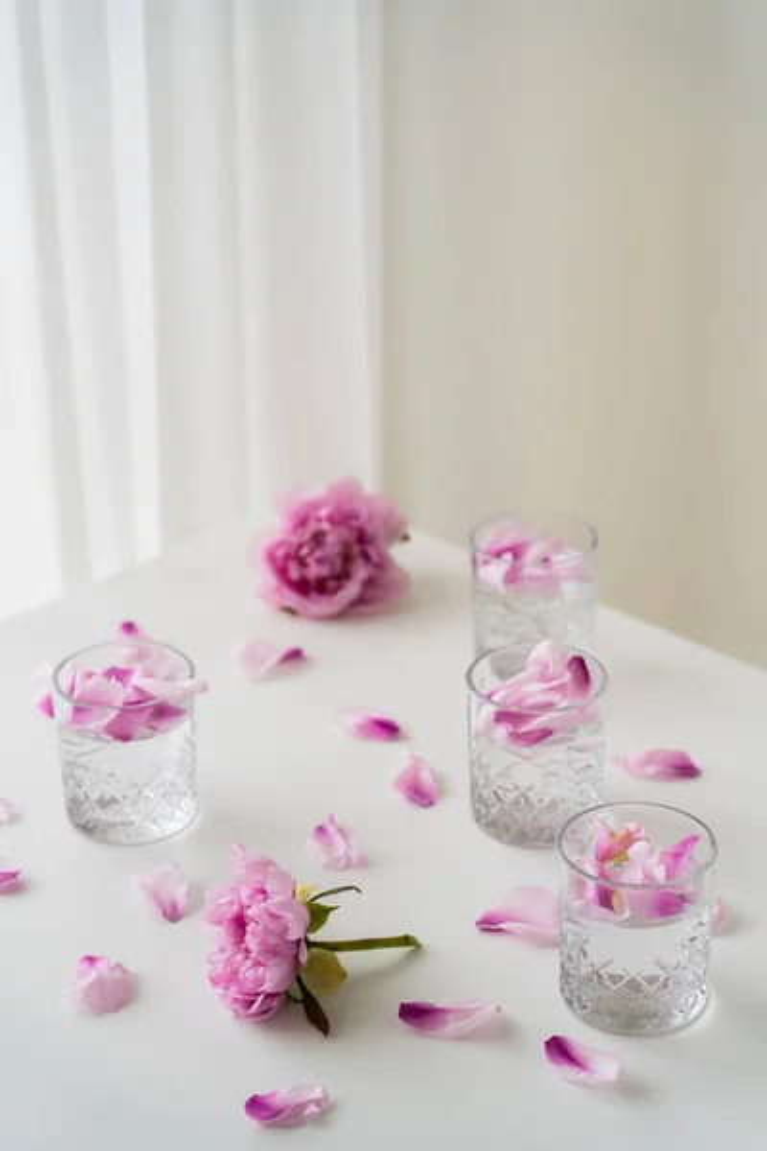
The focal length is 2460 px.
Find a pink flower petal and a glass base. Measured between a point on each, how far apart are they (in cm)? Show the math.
Pink flower petal: pixel (447, 1017), depth ≈ 126.7 cm
Glass base: pixel (635, 1008), depth ≈ 126.8 cm
Difference across the image ≈ 9.7 cm
Depth difference = 126.8 − 126.7 = 0.1 cm
Straight-line distance = √(difference across the image² + depth difference²) = √(9.7² + 0.1²) = 9.7 cm
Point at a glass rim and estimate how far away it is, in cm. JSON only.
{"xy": [637, 885], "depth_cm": 124.3}
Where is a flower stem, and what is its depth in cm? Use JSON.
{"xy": [365, 944], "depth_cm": 131.5}
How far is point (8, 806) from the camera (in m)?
1.454
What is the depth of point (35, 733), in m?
1.539
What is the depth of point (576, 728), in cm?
140.2
